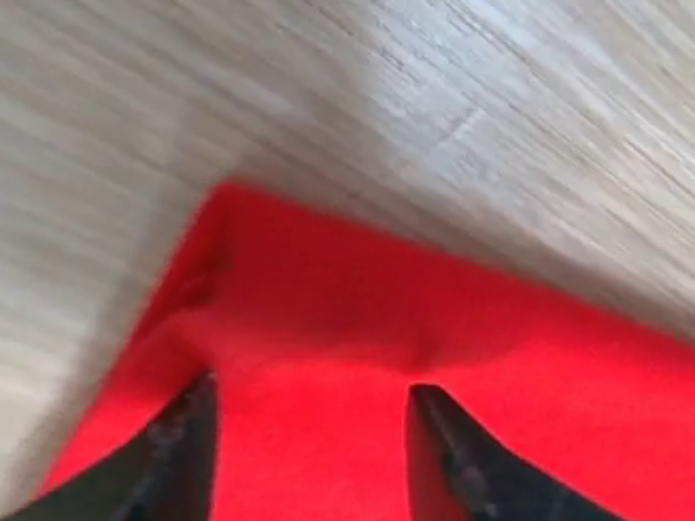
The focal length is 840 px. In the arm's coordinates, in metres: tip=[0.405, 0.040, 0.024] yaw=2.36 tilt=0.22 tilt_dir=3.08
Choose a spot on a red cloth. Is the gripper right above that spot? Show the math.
Red cloth: pixel (317, 313)
Spot straight below the gripper: (310, 364)
Offset right in the image ≈ 0.002 m
Offset up in the image ≈ 0.012 m
Image right, in the arm's axes = (cos(yaw), sin(yaw)) = (cos(2.36), sin(2.36)) = (-0.710, 0.704)
Image up, in the arm's axes = (-sin(yaw), cos(yaw)) = (-0.704, -0.710)
Move = offset right * image right + offset up * image up = 0.002 * (-0.710, 0.704) + 0.012 * (-0.704, -0.710) = (-0.010, -0.007) m
New position = tip + move = (0.405, 0.040) + (-0.010, -0.007) = (0.395, 0.033) m
Length of the move = sqrt((-0.010)^2 + (-0.007)^2) = 0.012 m
Lined up (within 0.02 m)? 0.012 < 0.02, so yes
